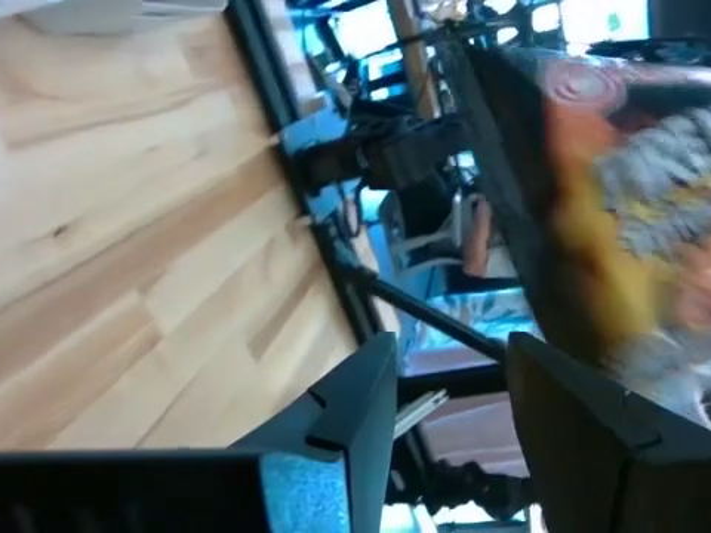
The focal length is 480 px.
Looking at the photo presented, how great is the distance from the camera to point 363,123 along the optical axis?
582 millimetres

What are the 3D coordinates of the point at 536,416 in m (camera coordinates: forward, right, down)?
(0.084, 0.033, 0.027)

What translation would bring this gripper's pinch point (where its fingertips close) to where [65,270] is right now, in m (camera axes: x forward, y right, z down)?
(0.216, -0.205, -0.018)

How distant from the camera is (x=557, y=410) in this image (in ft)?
0.24

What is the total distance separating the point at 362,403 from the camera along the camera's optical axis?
7.1cm

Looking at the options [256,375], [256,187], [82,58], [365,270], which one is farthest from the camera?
[365,270]

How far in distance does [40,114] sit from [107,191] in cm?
6.2

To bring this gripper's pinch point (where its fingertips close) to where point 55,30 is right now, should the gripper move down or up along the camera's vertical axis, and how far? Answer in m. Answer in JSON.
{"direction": "up", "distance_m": 0.182}

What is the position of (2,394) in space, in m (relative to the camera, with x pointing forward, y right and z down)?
(0.274, -0.187, 0.068)

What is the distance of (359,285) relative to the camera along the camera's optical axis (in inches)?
26.18

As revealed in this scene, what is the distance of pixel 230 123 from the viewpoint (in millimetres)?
549

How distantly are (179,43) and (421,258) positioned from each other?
4.598 ft

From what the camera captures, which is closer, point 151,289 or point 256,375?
point 151,289

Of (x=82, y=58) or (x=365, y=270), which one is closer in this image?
(x=82, y=58)

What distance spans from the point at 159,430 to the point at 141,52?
0.32 metres

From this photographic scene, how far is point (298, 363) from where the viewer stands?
58.2 cm

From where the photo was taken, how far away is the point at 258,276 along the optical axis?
1.763ft

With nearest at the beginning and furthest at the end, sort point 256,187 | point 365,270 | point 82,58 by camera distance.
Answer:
point 82,58, point 256,187, point 365,270

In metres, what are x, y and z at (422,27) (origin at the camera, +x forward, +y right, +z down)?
(1.239, 0.177, -0.624)

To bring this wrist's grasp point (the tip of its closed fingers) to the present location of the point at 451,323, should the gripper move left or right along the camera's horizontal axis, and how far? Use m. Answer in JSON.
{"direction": "right", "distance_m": 0.109}

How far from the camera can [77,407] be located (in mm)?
310

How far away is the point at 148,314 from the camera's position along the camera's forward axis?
0.38m

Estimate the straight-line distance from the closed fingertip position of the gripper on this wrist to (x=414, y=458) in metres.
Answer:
0.78

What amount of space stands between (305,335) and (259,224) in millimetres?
151

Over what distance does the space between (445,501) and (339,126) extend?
618mm

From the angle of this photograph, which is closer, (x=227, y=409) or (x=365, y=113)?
(x=227, y=409)

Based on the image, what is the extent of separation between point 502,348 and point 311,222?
30.9 cm
